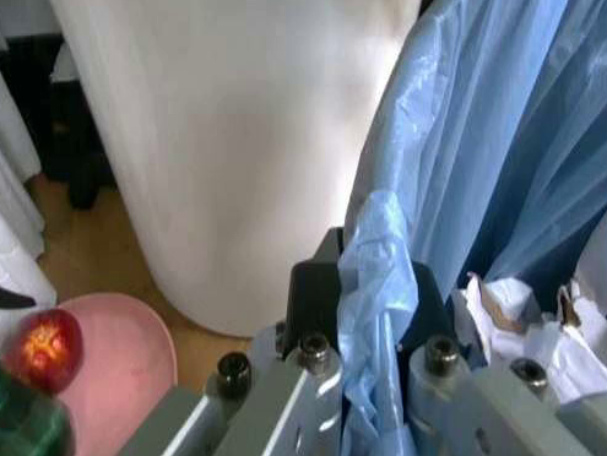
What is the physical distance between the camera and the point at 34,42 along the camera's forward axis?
0.65 metres

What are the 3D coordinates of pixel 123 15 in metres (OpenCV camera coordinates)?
(-0.125, -0.110, 0.287)

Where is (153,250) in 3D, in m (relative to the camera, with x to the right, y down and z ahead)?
(-0.174, 0.020, 0.473)

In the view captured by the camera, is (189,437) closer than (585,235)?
Yes

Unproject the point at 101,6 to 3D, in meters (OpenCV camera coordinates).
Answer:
(-0.142, -0.116, 0.291)

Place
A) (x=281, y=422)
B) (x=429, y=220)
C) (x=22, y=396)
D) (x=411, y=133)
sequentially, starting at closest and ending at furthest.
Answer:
(x=281, y=422)
(x=411, y=133)
(x=429, y=220)
(x=22, y=396)

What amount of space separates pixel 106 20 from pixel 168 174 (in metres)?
0.11

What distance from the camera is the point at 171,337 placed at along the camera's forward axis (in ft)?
1.58

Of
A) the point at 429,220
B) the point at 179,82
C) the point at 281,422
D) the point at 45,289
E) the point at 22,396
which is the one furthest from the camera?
the point at 45,289

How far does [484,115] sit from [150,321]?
43.9 centimetres

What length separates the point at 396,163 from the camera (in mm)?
105

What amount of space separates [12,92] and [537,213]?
0.70 metres

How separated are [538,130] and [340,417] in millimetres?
155

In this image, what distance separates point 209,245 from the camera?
0.42 metres

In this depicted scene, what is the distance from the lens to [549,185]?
210 millimetres

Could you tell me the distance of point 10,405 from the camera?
35.6 centimetres

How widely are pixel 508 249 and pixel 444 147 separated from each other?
0.267ft

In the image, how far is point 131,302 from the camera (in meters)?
0.50

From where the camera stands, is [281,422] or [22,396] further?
[22,396]

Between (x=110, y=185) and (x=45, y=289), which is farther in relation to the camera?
(x=110, y=185)

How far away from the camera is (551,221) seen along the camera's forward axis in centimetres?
21.0

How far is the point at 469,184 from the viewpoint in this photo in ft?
0.58

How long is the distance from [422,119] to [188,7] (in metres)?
0.21
